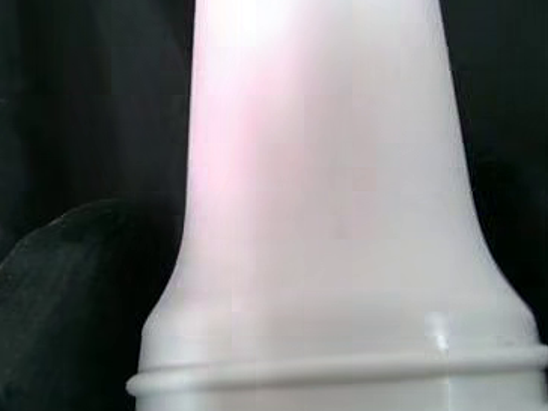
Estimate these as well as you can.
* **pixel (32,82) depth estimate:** 0.118 m.
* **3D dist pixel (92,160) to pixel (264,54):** 0.048 m.
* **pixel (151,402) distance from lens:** 0.064 m.
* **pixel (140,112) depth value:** 0.112 m.
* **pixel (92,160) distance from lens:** 0.109 m.
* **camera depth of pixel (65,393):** 0.062 m.
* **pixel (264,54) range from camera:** 0.074 m.
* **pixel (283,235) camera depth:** 0.066 m.
